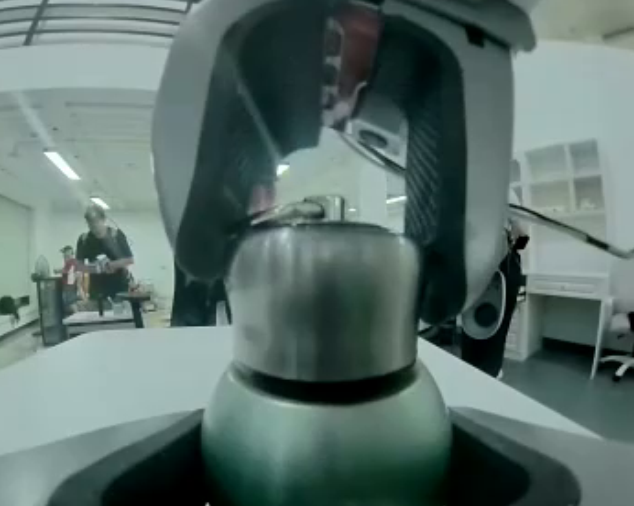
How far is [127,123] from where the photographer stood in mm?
2775

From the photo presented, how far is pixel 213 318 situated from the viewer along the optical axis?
52.40 inches

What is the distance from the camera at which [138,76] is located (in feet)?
6.596

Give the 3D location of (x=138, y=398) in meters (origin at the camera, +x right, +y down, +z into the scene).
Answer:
(-0.172, 0.136, 0.215)

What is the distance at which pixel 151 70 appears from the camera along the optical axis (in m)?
2.059

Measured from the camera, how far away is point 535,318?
2.700 m

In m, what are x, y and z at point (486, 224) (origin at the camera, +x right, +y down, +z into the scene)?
(0.044, -0.008, 0.066)

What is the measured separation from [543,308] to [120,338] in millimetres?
3980

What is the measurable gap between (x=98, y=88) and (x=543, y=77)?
440.7 centimetres

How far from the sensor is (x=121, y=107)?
2471 millimetres

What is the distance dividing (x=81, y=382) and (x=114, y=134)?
3907mm

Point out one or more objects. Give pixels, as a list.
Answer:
- silver lid [321, 301]
- travel cup [328, 429]

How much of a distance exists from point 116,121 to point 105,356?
11.730 ft

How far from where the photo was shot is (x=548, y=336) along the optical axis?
2.731m

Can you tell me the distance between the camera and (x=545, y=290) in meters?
2.569
